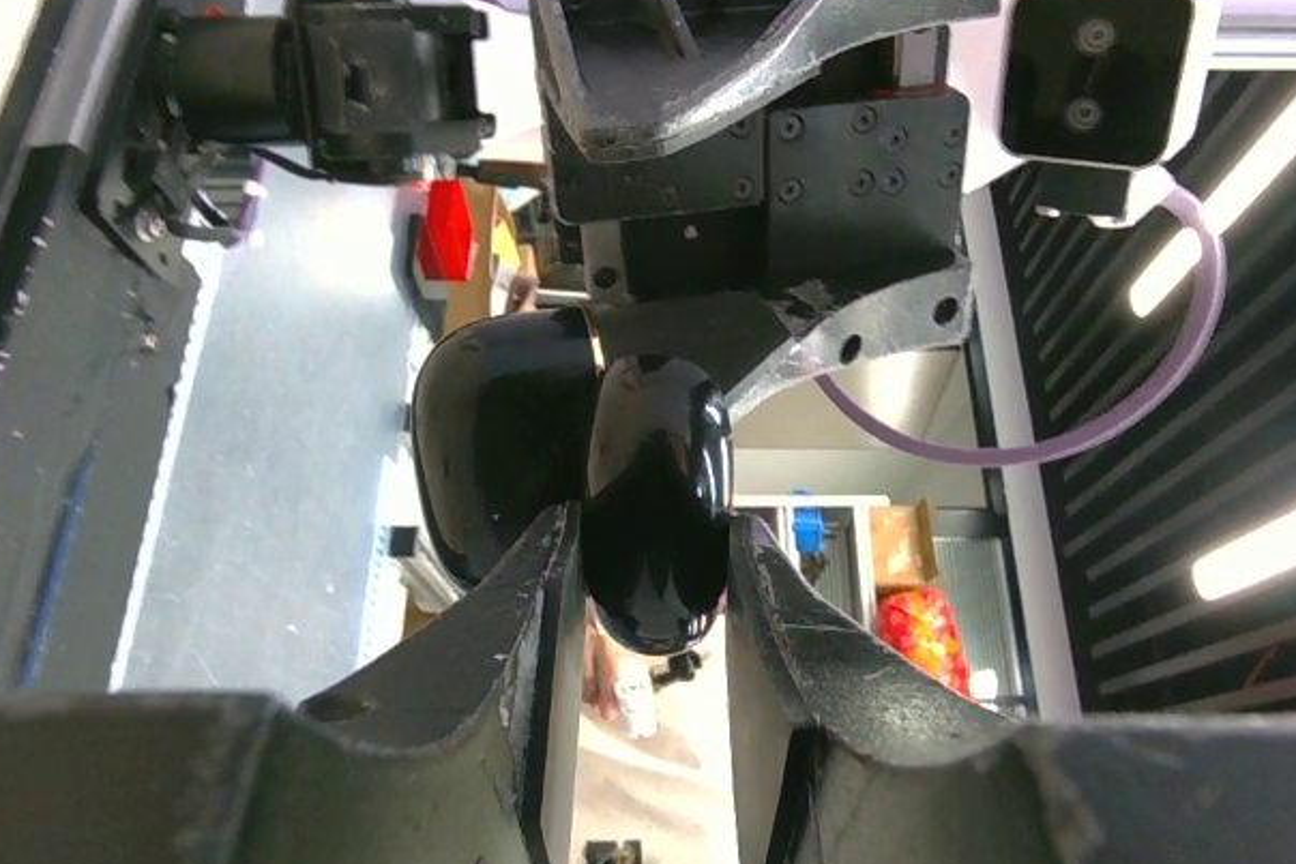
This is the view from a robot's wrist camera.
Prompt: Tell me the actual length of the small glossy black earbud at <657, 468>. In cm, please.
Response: My estimate is 4.3 centimetres.

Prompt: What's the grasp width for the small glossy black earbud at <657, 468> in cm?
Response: Approximately 2.0 centimetres.

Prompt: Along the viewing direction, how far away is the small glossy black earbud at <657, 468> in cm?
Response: 12.6 centimetres or so.

